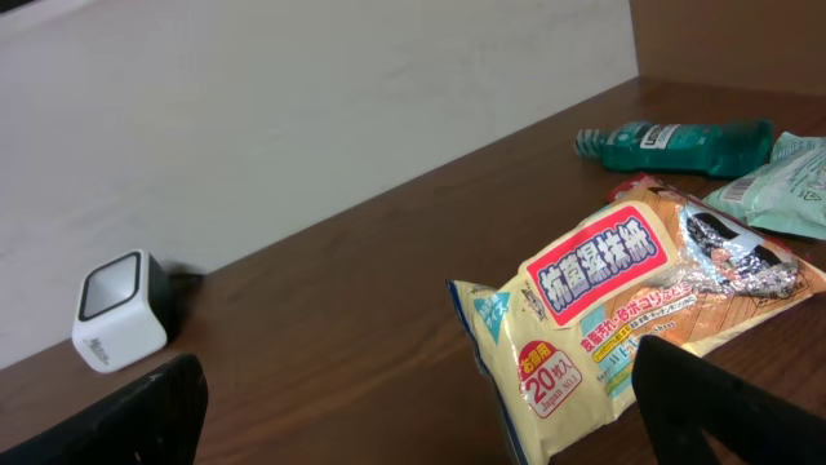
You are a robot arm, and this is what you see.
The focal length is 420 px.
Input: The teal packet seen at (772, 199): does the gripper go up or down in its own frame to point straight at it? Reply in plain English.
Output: In the end effector's frame, the vertical direction toward the teal packet seen at (772, 199) is down.
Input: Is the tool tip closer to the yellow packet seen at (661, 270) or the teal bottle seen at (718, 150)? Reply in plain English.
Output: That's the yellow packet.
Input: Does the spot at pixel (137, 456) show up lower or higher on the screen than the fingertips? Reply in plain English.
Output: In the photo, the spot at pixel (137, 456) appears lower than the fingertips.
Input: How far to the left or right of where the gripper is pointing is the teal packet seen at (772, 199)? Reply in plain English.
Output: It comes to 269 mm to the right.
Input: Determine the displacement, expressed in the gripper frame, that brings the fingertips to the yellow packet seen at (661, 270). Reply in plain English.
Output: Move 154 mm to the right, 57 mm down and 152 mm forward.
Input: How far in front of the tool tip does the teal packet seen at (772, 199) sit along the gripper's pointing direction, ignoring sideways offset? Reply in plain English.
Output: It's 221 mm.
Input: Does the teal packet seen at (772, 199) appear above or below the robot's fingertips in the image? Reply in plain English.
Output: The teal packet seen at (772, 199) appears above the robot's fingertips in the image.
